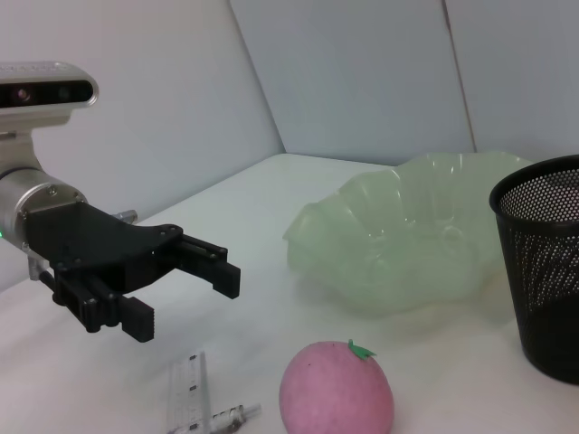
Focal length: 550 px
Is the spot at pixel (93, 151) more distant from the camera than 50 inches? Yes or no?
No
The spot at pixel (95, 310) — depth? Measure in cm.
Roughly 29.8 centimetres.
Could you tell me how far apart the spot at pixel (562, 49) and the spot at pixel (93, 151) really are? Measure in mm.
Somewhere around 624 millimetres.
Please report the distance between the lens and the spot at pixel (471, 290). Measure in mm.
The camera is 405 millimetres from the spot at pixel (471, 290).
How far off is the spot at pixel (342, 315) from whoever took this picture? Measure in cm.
Close to 43.9 centimetres.
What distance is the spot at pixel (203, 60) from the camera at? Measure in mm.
Looks like 854 millimetres.
